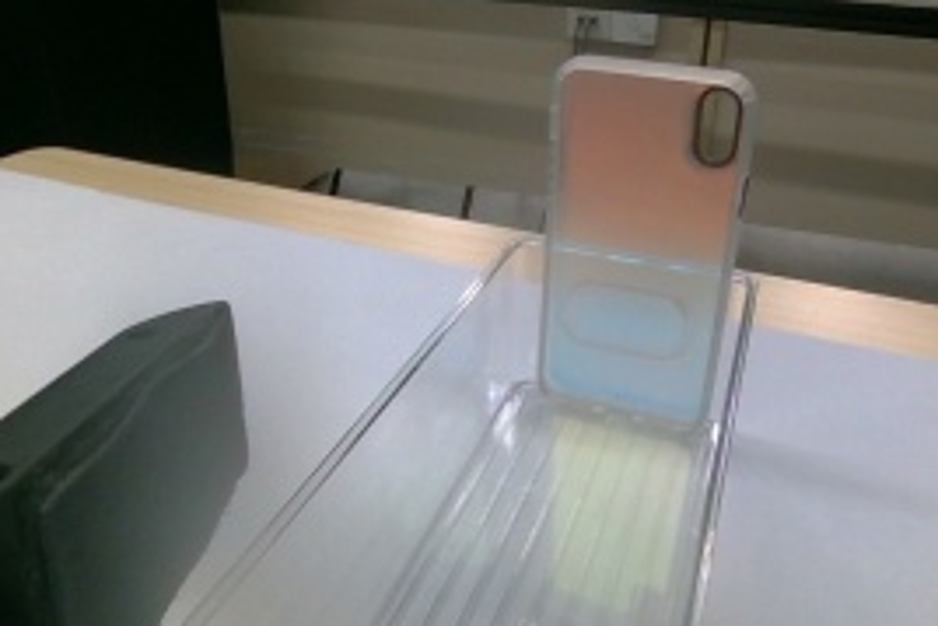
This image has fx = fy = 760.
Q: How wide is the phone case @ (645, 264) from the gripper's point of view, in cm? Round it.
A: Roughly 7 cm.
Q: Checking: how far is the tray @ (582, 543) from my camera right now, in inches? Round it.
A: The depth is 11 in.
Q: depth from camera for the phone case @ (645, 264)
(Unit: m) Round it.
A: The depth is 0.30 m.
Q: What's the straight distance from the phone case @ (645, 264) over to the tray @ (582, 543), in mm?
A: 108 mm
